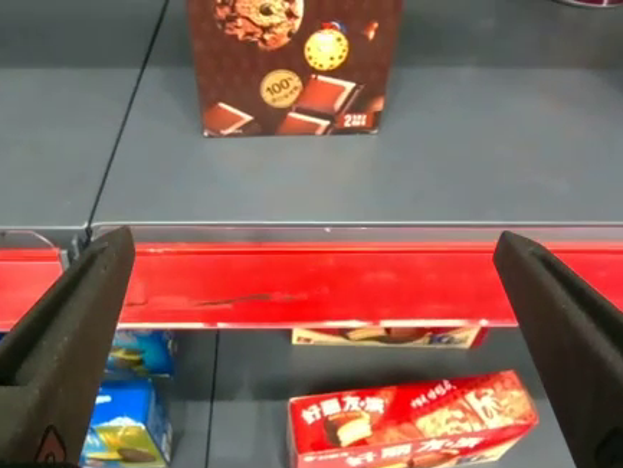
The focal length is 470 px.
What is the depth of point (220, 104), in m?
0.232
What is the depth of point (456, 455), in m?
0.515
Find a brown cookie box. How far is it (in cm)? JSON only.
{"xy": [294, 65], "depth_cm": 21.9}
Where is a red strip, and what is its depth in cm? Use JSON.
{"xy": [301, 281], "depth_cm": 21.3}
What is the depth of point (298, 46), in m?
0.213
